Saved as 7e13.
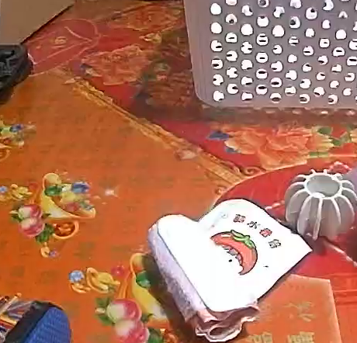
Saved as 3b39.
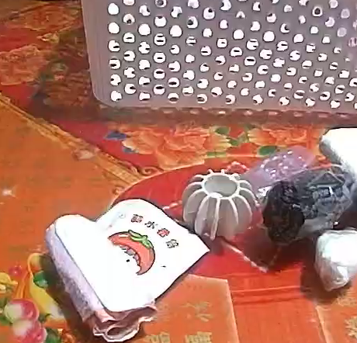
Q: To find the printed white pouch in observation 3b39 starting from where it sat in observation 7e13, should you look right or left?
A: left
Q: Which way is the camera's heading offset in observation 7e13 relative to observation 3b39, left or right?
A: left
